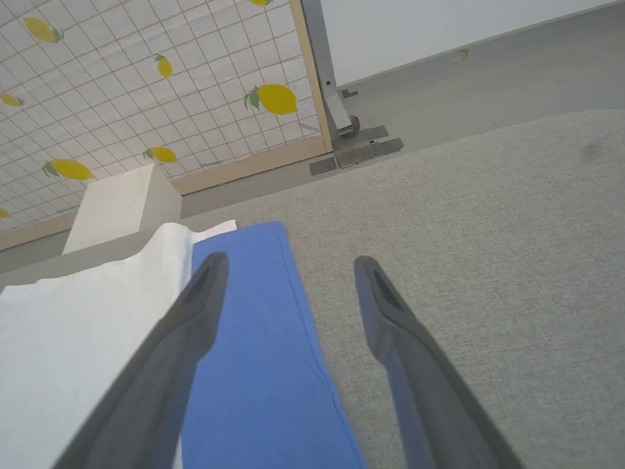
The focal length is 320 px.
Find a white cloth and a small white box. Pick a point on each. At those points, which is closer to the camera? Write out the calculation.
White cloth: at (77, 320), depth: about 32.7 cm
Small white box: at (131, 200), depth: about 80.7 cm
Comparison: 32.7 < 80.7
Closer: white cloth
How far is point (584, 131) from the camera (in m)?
0.29
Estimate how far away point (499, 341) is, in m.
0.20
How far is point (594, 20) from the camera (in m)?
0.84
